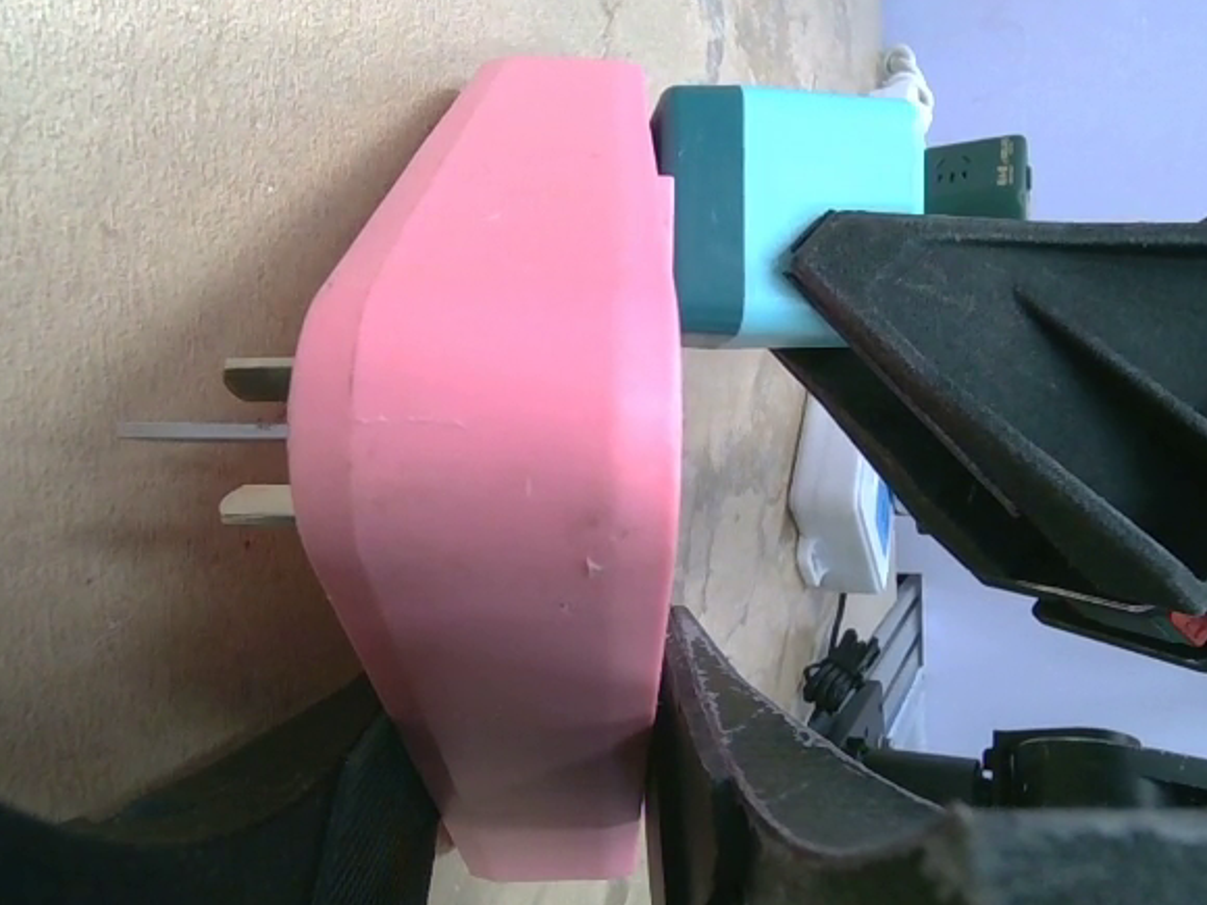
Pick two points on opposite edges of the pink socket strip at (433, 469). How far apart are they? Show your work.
Real size ~ 3.2 cm
Edge pixels: (290, 469), (679, 469)
Size in pixels = 679 - 290 = 389 px
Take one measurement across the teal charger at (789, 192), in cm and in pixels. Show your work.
Real size ~ 4.1 cm
Edge pixels: (789, 90), (789, 346)
Size in pixels = 346 - 90 = 256 px
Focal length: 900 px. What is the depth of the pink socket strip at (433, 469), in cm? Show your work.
Distance = focal length * real size / size in pixels = 900 * 3.2 / 389 = 7.4 cm
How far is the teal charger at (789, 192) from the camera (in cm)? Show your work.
Distance = focal length * real size / size in pixels = 900 * 4.1 / 256 = 14.4 cm
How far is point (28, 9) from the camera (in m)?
0.10
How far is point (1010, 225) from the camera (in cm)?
14.2
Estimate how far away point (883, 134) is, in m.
0.14
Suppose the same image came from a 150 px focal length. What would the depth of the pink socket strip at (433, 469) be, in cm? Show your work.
Distance = focal length * real size / size in pixels = 150 * 3.2 / 389 = 1.2 cm
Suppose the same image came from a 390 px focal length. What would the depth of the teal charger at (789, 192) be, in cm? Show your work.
Distance = focal length * real size / size in pixels = 390 * 4.1 / 256 = 6.2 cm
